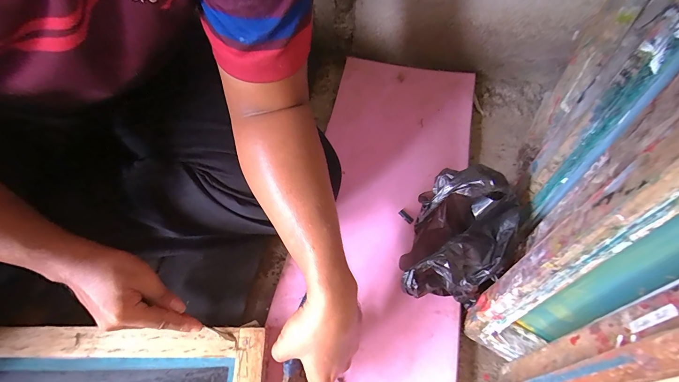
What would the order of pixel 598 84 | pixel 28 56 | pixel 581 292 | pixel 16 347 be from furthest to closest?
pixel 16 347
pixel 581 292
pixel 598 84
pixel 28 56

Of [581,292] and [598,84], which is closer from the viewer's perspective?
[598,84]

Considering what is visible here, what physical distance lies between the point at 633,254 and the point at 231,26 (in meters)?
0.44

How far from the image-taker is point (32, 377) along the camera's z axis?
1.321 ft

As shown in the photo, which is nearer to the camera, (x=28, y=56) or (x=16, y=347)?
(x=28, y=56)

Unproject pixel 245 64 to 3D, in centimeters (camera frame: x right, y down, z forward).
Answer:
(-9.1, -12.2, 29.3)

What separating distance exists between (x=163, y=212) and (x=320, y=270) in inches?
11.56

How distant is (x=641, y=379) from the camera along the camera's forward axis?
0.728ft

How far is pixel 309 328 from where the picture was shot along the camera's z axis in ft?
1.01

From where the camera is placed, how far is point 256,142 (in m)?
0.34

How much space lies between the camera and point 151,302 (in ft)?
1.20

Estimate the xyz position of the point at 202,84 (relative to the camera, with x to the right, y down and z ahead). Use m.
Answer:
(-0.184, -0.142, 0.407)

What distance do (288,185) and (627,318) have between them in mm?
337

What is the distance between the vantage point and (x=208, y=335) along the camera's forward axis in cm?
39.8

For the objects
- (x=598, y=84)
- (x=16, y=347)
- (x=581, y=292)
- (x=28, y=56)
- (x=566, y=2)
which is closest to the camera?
(x=28, y=56)

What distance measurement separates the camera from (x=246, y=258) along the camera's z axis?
492mm

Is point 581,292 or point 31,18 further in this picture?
point 581,292

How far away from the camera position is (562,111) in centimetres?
46.8

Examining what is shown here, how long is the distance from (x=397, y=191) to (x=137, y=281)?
1.287ft

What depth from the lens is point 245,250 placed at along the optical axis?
0.49 meters

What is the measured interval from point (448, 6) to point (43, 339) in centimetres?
78.8

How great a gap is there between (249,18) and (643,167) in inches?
13.19

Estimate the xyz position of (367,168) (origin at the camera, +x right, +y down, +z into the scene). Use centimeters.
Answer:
(5.1, -4.1, 55.1)
